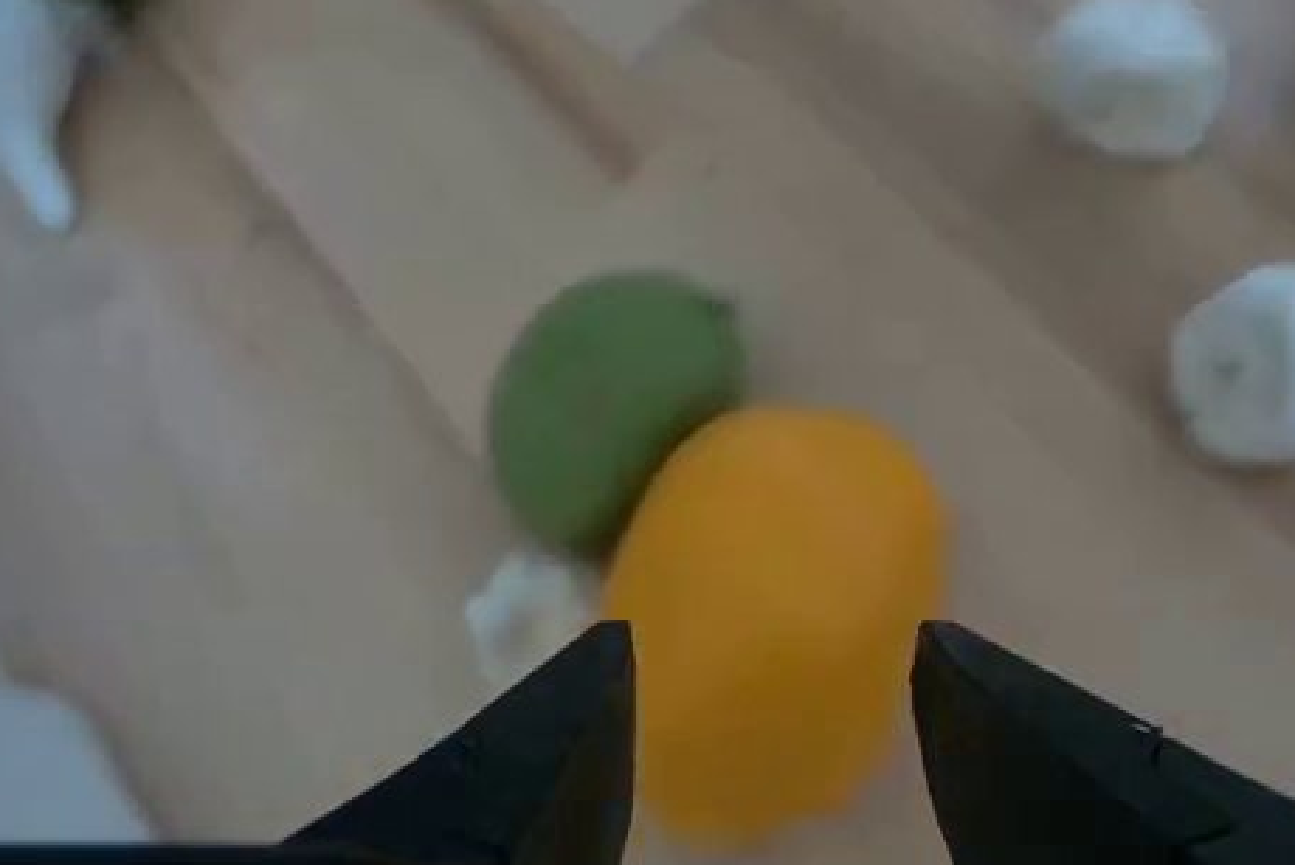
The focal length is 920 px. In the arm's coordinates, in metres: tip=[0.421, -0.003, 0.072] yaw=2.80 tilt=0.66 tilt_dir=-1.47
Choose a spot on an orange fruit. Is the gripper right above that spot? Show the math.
Orange fruit: at (769, 615)
Where the gripper would land: (837, 671)
Gap right in the picture ≈ -0.009 m
Gap up in the picture ≈ 0.008 m
Picture right, in the arm's axes = (cos(yaw), sin(yaw)) = (cos(2.80), sin(2.80)) = (-0.942, 0.335)
Picture up, in the arm's axes = (-sin(yaw), cos(yaw)) = (-0.335, -0.942)
Move = gap right × picture right + gap up × picture up = -0.009 × (-0.942, 0.335) + 0.008 × (-0.335, -0.942) = (0.006, -0.011) m
Goal = tip + move = (0.421, -0.003) + (0.006, -0.011) = (0.427, -0.014) m
Length of the move = √(0.006² + (-0.011)²) = 0.013 m
Lined up (within 0.02 m)? 0.013 < 0.02, so yes
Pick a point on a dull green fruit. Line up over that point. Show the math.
Dull green fruit: at (606, 404)
Where the gripper would land: (837, 671)
Gap right in the picture ≈ -0.044 m
Gap up in the picture ≈ 0.051 m
Picture right, in the arm's axes = (cos(yaw), sin(yaw)) = (cos(2.80), sin(2.80)) = (-0.942, 0.335)
Picture up, in the arm's axes = (-sin(yaw), cos(yaw)) = (-0.335, -0.942)
Move = gap right × picture right + gap up × picture up = -0.044 × (-0.942, 0.335) + 0.051 × (-0.335, -0.942) = (0.024, -0.063) m
Goal = tip + move = (0.421, -0.003) + (0.024, -0.063) = (0.445, -0.066) m
Length of the move = √(0.024² + (-0.063)²) = 0.067 m
Already lined up (within 0.02 m)? 0.067 ≥ 0.02, so no
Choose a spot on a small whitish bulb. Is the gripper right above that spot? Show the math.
Small whitish bulb: at (527, 601)
Where the gripper would land: (837, 671)
Gap right in the picture ≈ -0.066 m
Gap up in the picture ≈ 0.016 m
Picture right, in the arm's axes = (cos(yaw), sin(yaw)) = (cos(2.80), sin(2.80)) = (-0.942, 0.335)
Picture up, in the arm's axes = (-sin(yaw), cos(yaw)) = (-0.335, -0.942)
Move = gap right × picture right + gap up × picture up = -0.066 × (-0.942, 0.335) + 0.016 × (-0.335, -0.942) = (0.057, -0.037) m
Goal = tip + move = (0.421, -0.003) + (0.057, -0.037) = (0.478, -0.040) m
Length of the move = √(0.057² + (-0.037)²) = 0.068 m
Lined up (within 0.02 m)? 0.068 ≥ 0.02, so no
